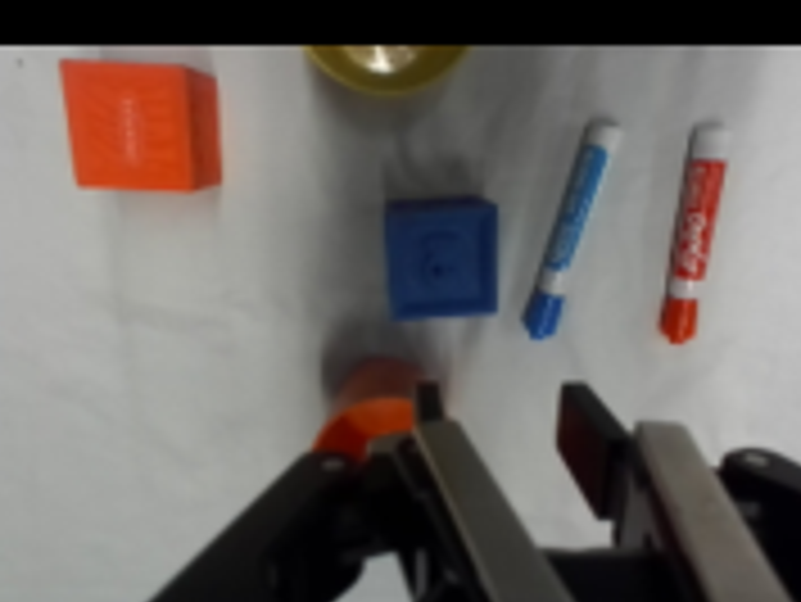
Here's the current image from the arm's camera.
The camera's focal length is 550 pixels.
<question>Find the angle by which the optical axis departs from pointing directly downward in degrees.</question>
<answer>14°</answer>
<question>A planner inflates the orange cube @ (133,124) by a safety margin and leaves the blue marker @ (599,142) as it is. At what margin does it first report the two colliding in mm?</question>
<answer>189 mm</answer>
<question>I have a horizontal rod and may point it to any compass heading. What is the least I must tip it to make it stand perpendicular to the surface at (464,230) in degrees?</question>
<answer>86°</answer>
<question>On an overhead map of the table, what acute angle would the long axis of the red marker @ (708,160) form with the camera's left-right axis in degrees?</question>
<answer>88°</answer>
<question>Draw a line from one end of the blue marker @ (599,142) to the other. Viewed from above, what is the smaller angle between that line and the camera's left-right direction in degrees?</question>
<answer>77°</answer>
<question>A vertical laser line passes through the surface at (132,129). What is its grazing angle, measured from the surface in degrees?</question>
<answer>88°</answer>
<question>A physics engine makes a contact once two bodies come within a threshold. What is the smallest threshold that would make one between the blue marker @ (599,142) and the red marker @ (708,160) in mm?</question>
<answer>43 mm</answer>
